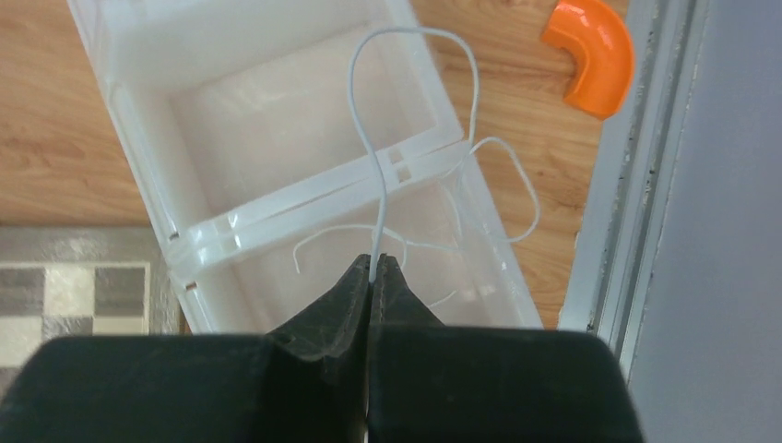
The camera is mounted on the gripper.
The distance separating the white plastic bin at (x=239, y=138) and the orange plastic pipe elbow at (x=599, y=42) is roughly 24.5 cm.
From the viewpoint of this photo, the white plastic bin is 26.6 cm away.
